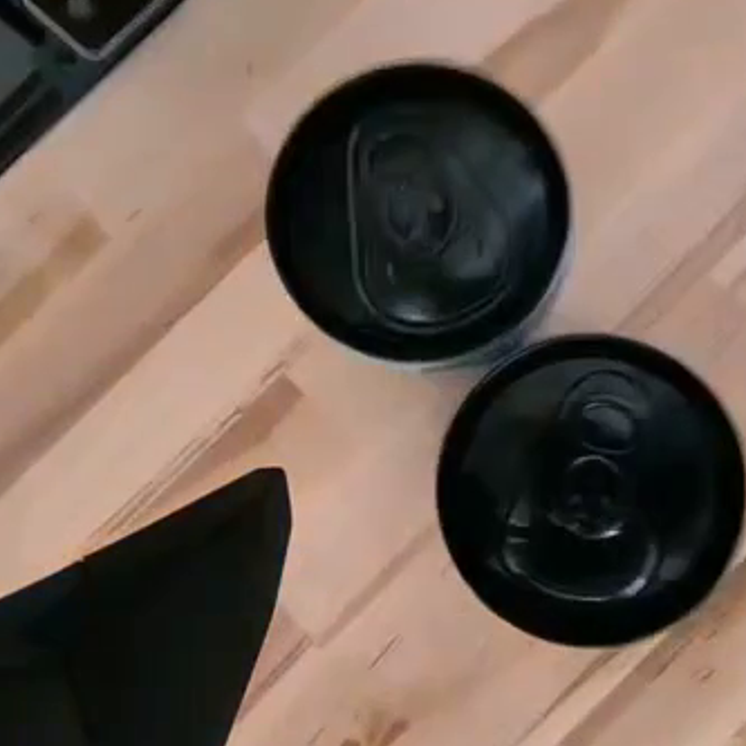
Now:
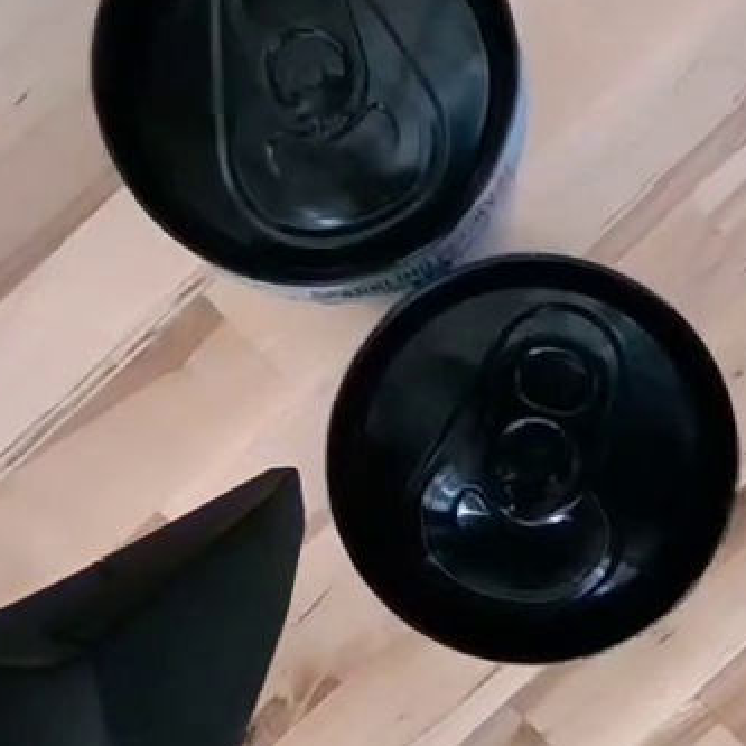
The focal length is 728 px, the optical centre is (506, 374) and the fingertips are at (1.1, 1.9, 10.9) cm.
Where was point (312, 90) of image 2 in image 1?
[420, 223]
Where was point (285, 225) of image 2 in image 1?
[401, 320]
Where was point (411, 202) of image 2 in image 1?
[493, 299]
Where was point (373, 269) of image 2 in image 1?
[465, 350]
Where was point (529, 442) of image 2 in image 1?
[588, 475]
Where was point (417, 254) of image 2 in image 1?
[499, 337]
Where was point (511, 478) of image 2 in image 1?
[575, 503]
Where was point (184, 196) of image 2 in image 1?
[326, 300]
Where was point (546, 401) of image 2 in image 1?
[600, 443]
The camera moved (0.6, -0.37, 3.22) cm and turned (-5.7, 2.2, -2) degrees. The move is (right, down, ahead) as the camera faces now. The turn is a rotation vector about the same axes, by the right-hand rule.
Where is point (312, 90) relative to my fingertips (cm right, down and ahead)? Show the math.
Same point in image 1: (420, 223)
Lens distortion: small
Without the rotation = (420, 223) rotated by (5.7, -2.2, 2) degrees = (396, 141)
Disparity in x = 396 - 312 = 84 px
Pixels from centre = 396 - 506 = -110 px
Depth = (focal length * move right - pixels from centre * move ahead) / disparity = (728 * 0.6 - (-110) * 3.22) / 84 = (436.8 - (-354.2)) / 84 = 791 / 84 = 9.4 cm
Right of the camera = (x - centre x) * depth / focal length = (312 - 506) * 9.4 / 728 = -2.5 cm
Down from the camera = (y - centre y) * depth / focal length = (90 - 374) * 9.4 / 728 = -3.7 cm
Offset = (right, down, depth) - fingertips = (-2.5, -3.7, 9.4) - (1.1, 1.9, 10.9) = (-3.6, -5.6, -1.5) cm
Between the fingers? no
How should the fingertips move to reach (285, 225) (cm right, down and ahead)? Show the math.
Same point in image 1: (401, 320)
Lens distortion: small
Without the rotation = (401, 320) rotated by (5.7, -2.2, 2) degrees = (374, 242)
Disparity in x = 374 - 285 = 89 px
Pixels from centre = 374 - 506 = -132 px
Depth = (focal length * move right - pixels from centre * move ahead) / disparity = (728 * 0.6 - (-132) * 3.22) / 89 = (436.8 - (-425.04)) / 89 = 861.84 / 89 = 9.7 cm
Right of the camera = (x - centre x) * depth / focal length = (285 - 506) * 9.7 / 728 = -2.9 cm
Down from the camera = (y - centre y) * depth / focal length = (225 - 374) * 9.7 / 728 = -2.0 cm
Offset = (right, down, depth) - fingertips = (-2.9, -2.0, 9.7) - (1.1, 1.9, 10.9) = (-4.0, -3.9, -1.2) cm
Between the fingers? no
